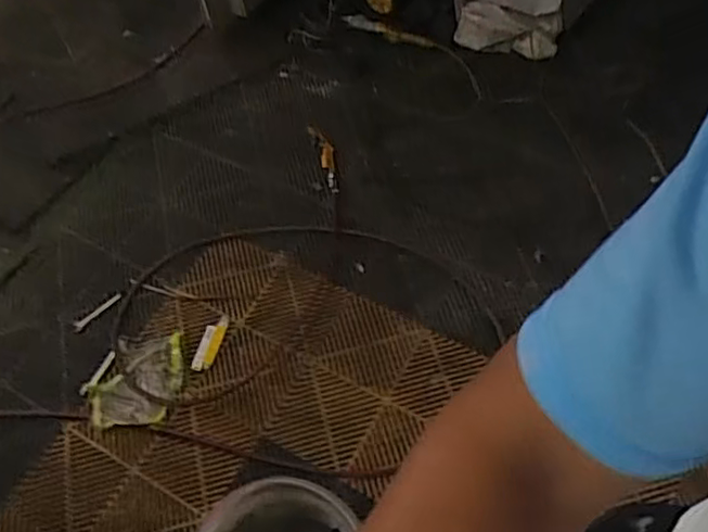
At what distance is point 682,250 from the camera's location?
0.804ft

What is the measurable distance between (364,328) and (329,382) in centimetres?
15.9

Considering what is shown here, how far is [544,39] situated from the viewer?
198.2 centimetres

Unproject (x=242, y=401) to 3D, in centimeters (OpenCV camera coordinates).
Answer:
(-24.6, 29.7, 152.7)

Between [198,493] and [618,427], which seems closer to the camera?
[618,427]

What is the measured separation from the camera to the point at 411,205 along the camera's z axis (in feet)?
6.027

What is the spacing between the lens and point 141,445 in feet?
4.872

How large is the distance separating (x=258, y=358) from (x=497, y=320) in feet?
1.845

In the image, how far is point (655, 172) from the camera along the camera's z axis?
185.4cm

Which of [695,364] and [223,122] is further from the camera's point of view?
[223,122]

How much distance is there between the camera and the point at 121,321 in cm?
163.1

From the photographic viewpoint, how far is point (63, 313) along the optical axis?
1663 mm

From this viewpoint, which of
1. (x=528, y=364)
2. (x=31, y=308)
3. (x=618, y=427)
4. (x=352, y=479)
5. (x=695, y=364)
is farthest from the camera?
(x=31, y=308)

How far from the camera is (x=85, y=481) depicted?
4.802 feet

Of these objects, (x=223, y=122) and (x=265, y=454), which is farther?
(x=223, y=122)

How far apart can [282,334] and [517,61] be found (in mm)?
1040

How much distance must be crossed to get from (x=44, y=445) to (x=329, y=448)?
2.038 feet

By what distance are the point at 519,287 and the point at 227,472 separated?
783 millimetres

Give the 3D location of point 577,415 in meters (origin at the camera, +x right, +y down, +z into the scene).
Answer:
(0.089, 0.059, 0.277)

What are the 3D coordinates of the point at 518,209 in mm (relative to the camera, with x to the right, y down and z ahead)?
(444, -153, 1859)

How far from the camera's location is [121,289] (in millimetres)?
1723

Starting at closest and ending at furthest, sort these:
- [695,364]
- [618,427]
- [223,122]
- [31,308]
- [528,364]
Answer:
[695,364], [618,427], [528,364], [31,308], [223,122]

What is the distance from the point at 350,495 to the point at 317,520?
18.4cm
